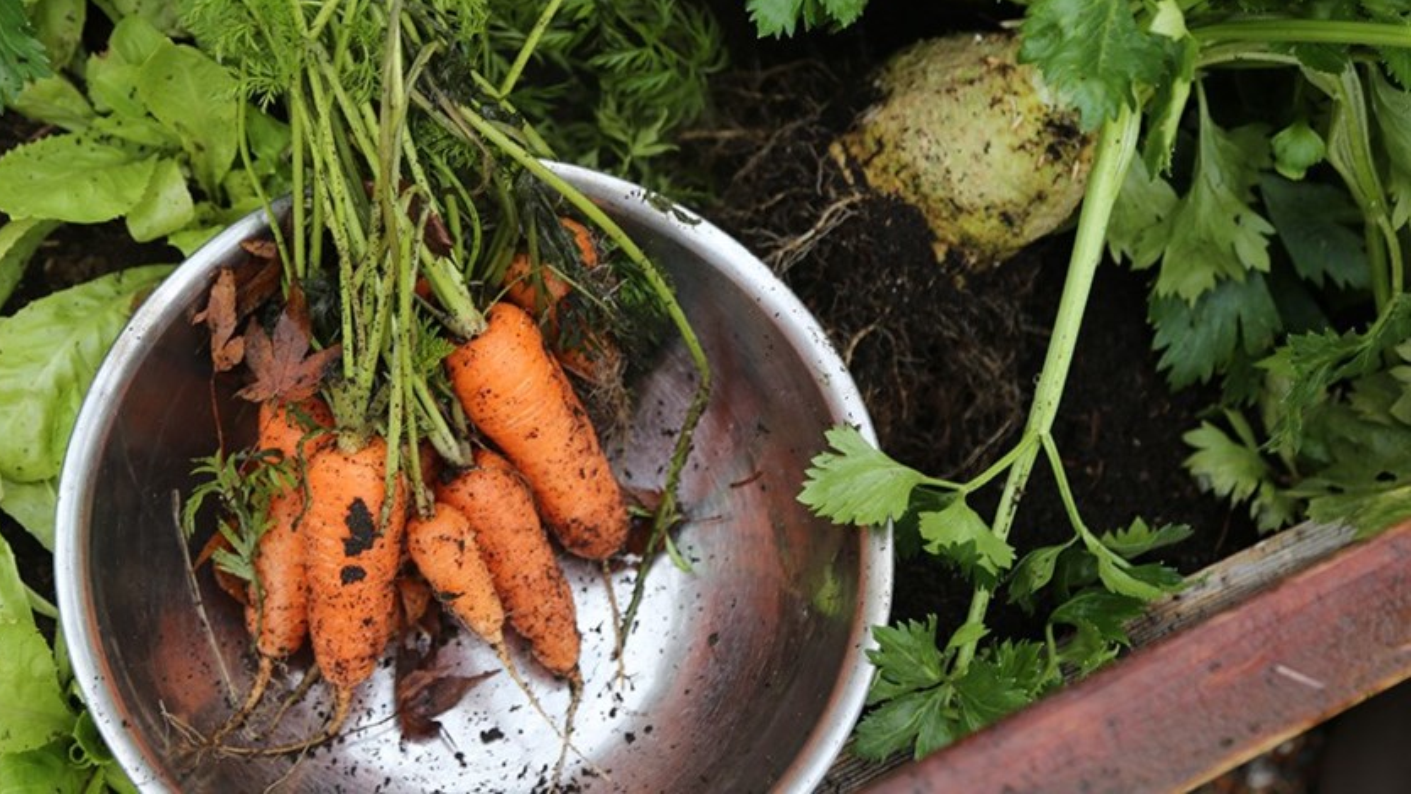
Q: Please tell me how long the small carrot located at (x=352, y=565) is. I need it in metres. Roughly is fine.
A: 0.08 metres.
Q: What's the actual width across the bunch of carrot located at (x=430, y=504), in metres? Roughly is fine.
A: 0.11 metres.
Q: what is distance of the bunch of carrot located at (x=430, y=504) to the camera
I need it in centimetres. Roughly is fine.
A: 63 centimetres.
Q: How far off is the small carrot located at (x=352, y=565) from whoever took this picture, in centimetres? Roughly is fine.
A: 63 centimetres.
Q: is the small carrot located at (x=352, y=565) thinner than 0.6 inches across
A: No.
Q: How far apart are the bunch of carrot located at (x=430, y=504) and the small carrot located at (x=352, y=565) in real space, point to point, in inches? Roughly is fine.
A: 1 inch.
